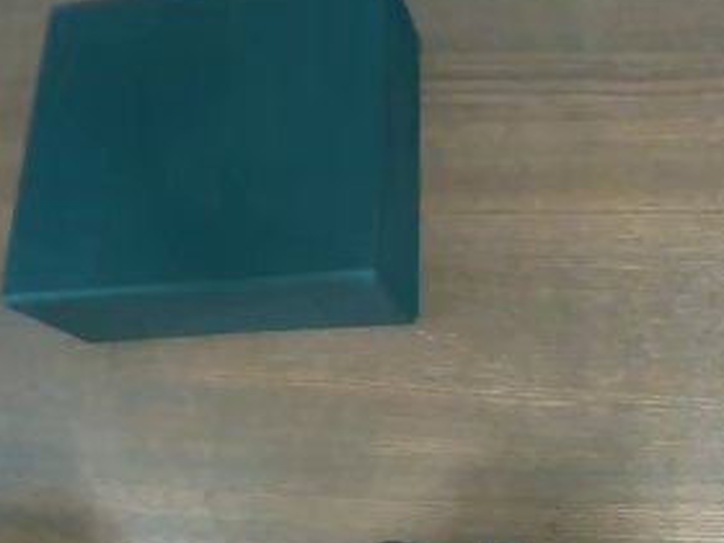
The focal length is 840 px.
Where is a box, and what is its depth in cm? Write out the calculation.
Pixel: (221, 166)
Opposite edges: (23, 162), (418, 137)
Size in the image = √((418 - 23)² + (162 - 137)²) = 396 px
True size ≈ 21.6 cm
Distance from the camera = focal length × true size / size in the image = 840 × 21.6 / 396 = 45.8 cm
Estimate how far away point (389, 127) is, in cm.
43.1
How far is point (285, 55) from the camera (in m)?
0.440
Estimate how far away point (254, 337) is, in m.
0.488
